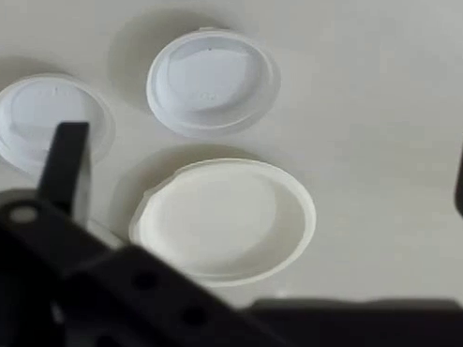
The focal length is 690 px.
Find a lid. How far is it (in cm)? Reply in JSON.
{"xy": [212, 74], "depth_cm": 48.3}
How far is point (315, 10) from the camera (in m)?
0.454
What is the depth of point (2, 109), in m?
0.490
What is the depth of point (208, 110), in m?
0.502
